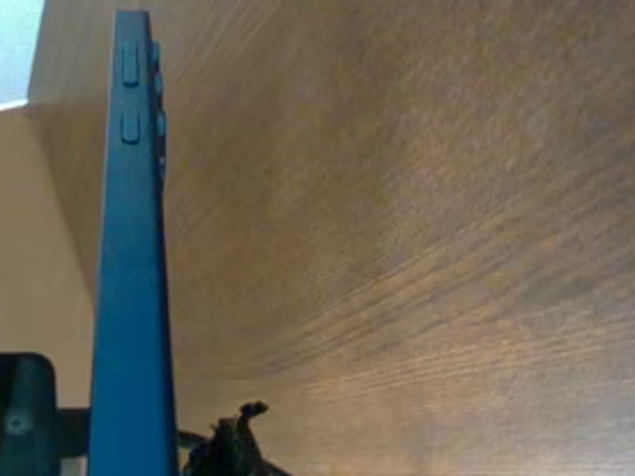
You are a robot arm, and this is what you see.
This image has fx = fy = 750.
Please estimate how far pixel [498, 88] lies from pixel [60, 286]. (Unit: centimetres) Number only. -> 69.1
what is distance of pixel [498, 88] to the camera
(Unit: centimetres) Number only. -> 27.8
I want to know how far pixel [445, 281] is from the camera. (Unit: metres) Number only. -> 0.323
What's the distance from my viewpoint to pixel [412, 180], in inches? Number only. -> 12.8
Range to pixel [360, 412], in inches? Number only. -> 15.8
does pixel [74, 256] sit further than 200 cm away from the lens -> No
